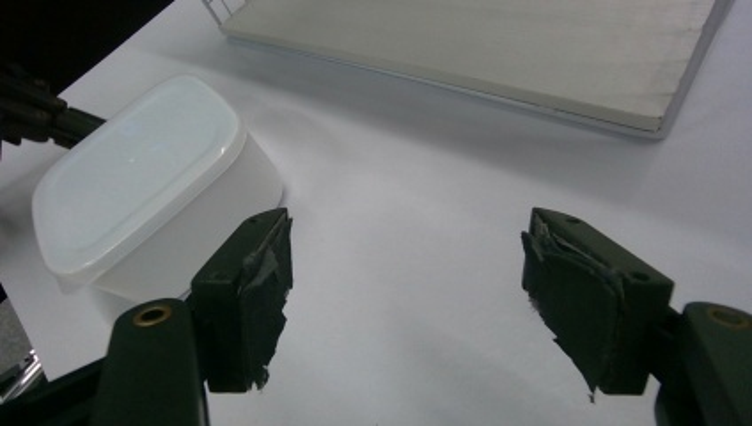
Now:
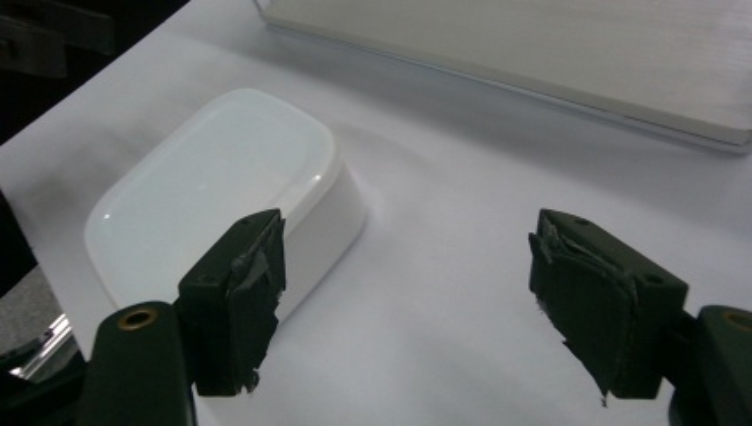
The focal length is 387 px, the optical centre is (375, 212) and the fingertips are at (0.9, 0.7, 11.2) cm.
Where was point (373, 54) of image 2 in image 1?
[325, 60]
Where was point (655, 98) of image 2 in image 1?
[580, 91]
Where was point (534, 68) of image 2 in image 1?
[472, 67]
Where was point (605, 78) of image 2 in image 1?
[536, 75]
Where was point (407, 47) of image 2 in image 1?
[354, 52]
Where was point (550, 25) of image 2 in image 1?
[488, 27]
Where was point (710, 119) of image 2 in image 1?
[627, 108]
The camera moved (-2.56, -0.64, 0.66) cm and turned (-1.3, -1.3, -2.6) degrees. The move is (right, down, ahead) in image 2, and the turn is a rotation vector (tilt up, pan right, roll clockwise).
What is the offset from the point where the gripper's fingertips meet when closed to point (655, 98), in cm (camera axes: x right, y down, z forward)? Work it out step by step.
Match in image 1: (580, 91)
Lens distortion: small
With the camera's turn undone = (580, 91) rotated by (1.3, 1.3, 2.6) degrees = (599, 90)
Parallax in x = 599 - 655 = -56 px
Pixels from centre = 599 - 375 = 224 px
Depth = (focal length * move right - pixels from centre * move ahead) / parallax = (387 * (-2.56) - 224 * 0.66) / (-56) = (-990.72 - 147.84) / (-56) = -1138.56 / (-56) = 20.3 cm
Right of the camera ≈ 14.8 cm
Down from the camera ≈ -6.1 cm
Offset = (right, down, depth) - fingertips = (14.8, -6.1, 20.3) - (0.9, 0.7, 11.2) = (13.9, -6.8, 9.1) cm
Between the fingers? no
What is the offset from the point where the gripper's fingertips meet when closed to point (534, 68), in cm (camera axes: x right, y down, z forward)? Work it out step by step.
Match in image 1: (472, 67)
Lens distortion: small
With the camera's turn undone = (472, 67) rotated by (1.3, 1.3, 2.6) degrees = (489, 61)
Parallax in x = 489 - 534 = -45 px
Pixels from centre = 489 - 375 = 114 px
Depth = (focal length * move right - pixels from centre * move ahead) / parallax = (387 * (-2.56) - 114 * 0.66) / (-45) = (-990.72 - 75.24) / (-45) = -1065.96 / (-45) = 23.7 cm
Right of the camera = (x - centre x) * depth / focal length = (534 - 375) * 23.7 / 387 = 9.7 cm
Down from the camera = (y - centre y) * depth / focal length = (68 - 212) * 23.7 / 387 = -8.8 cm
Offset = (right, down, depth) - fingertips = (9.7, -8.8, 23.7) - (0.9, 0.7, 11.2) = (8.8, -9.5, 12.5) cm
Between the fingers? no
